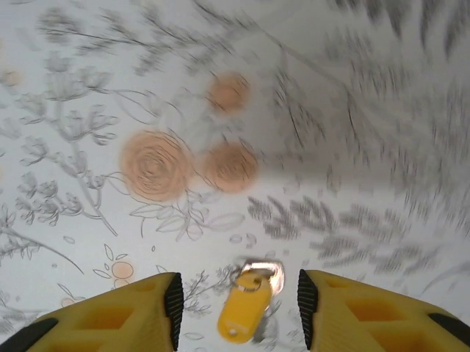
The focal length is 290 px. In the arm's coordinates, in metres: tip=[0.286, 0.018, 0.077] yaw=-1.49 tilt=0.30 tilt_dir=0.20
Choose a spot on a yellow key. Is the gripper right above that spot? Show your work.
Yellow key: pixel (250, 296)
Going straight down, the gripper lands at: (243, 223)
Gap right in the image ≈ 0.004 m
Gap up in the image ≈ -0.039 m
Image right, in the arm's axes = (cos(yaw), sin(yaw)) = (cos(-1.49), sin(-1.49)) = (0.081, -0.997)
Image up, in the arm's axes = (-sin(yaw), cos(yaw)) = (0.997, 0.081)
Move = gap right × image right + gap up × image up = 0.004 × (0.081, -0.997) + (-0.039) × (0.997, 0.081) = (-0.039, -0.007) m
Target = tip + move = (0.286, 0.018) + (-0.039, -0.007) = (0.247, 0.011) m
Distance to move = √((-0.039)² + (-0.007)²) = 0.040 m
Lined up (within 0.02 m)? 0.040 ≥ 0.02, so no
